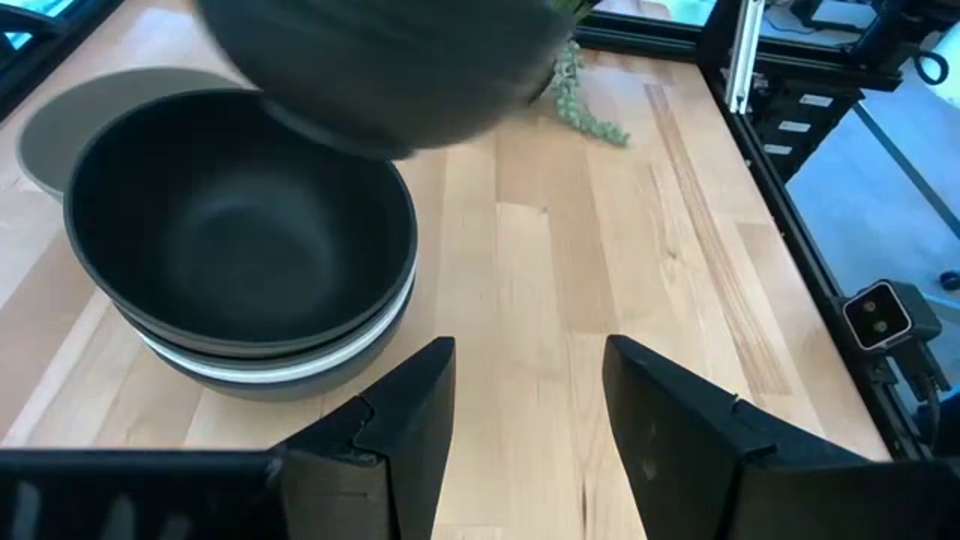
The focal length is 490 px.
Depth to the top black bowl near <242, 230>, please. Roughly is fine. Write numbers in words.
Twenty-eight centimetres

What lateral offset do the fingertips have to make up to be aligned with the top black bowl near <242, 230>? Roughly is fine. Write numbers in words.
Fifteen centimetres to the left

